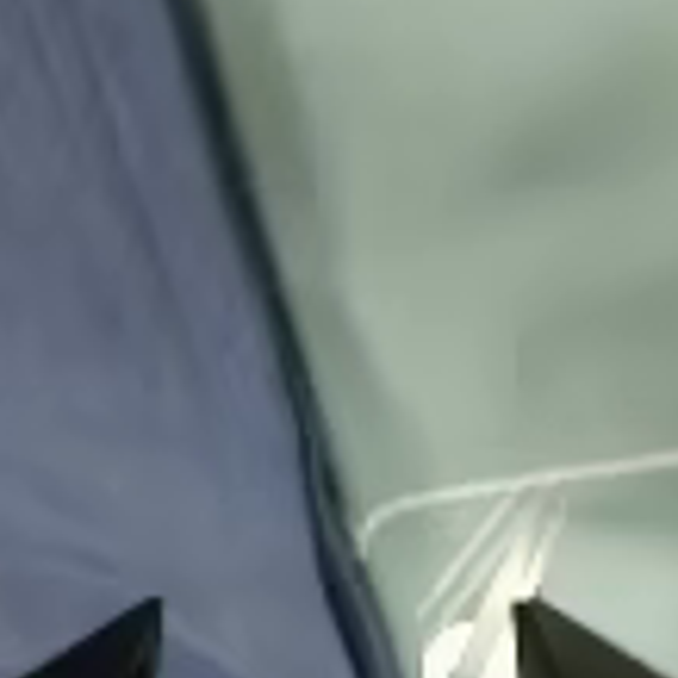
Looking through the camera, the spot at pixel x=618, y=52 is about 15.6 centimetres away.
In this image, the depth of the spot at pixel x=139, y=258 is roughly 20.7 centimetres.
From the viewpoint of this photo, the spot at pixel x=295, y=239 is 18.9 centimetres away.
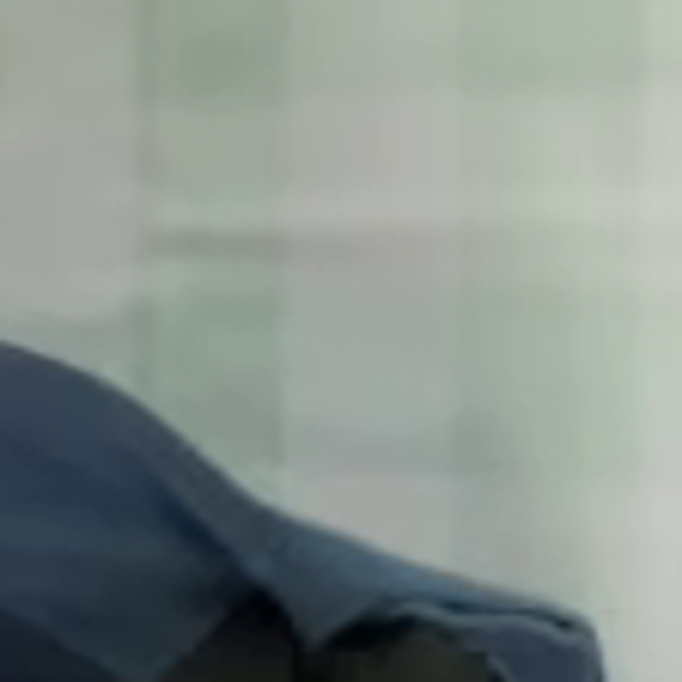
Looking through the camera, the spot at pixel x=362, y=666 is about 15.8 centimetres away.
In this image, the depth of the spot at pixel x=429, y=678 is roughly 15.3 centimetres.
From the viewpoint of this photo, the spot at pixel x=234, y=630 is 16.8 centimetres away.
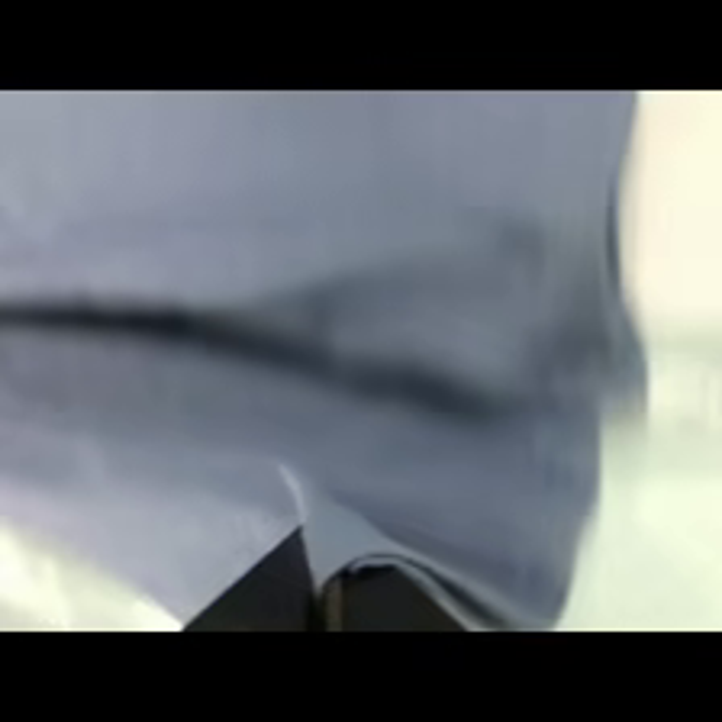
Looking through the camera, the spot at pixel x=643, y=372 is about 20.5 centimetres away.
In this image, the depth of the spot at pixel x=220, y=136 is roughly 25.6 centimetres.
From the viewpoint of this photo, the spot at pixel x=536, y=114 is 20.2 centimetres away.
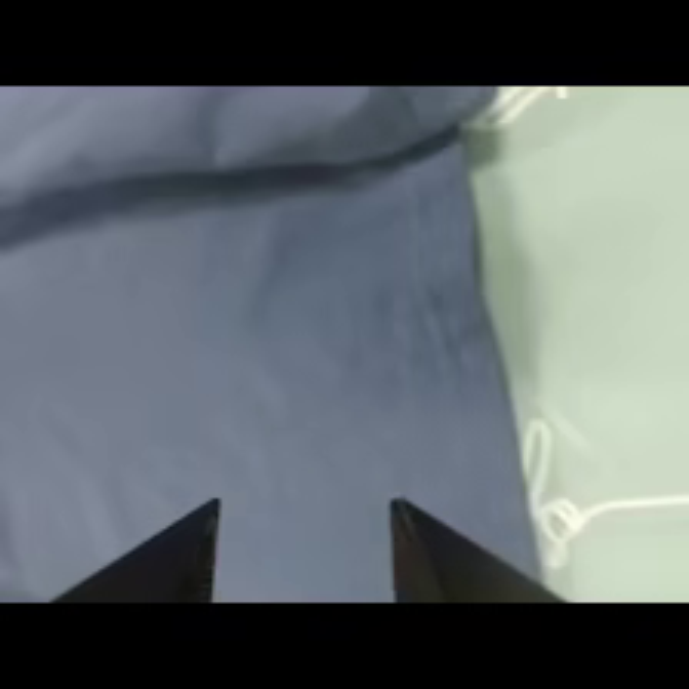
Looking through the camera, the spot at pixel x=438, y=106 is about 20.9 centimetres away.
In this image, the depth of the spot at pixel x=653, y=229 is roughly 18.5 centimetres.
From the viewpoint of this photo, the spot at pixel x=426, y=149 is 21.8 centimetres away.
